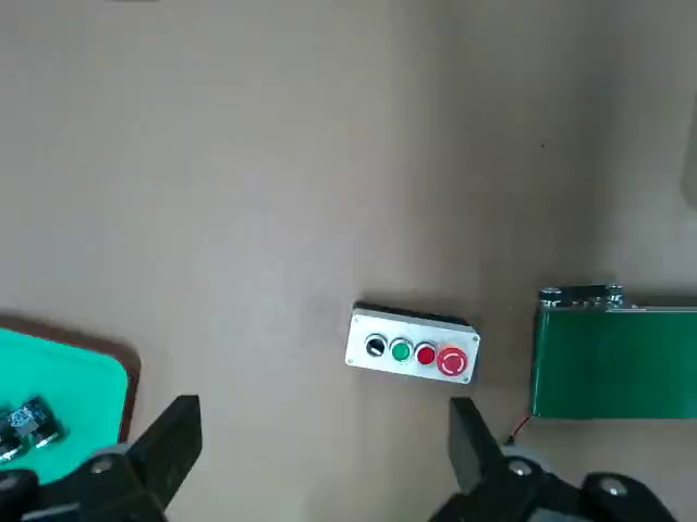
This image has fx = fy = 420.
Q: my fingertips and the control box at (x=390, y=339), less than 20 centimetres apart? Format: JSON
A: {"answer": false}
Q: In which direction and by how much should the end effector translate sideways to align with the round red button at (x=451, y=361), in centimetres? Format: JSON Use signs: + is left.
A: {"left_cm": -13.0}
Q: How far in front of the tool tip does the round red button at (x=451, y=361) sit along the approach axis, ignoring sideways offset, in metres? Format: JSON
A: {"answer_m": 0.371}
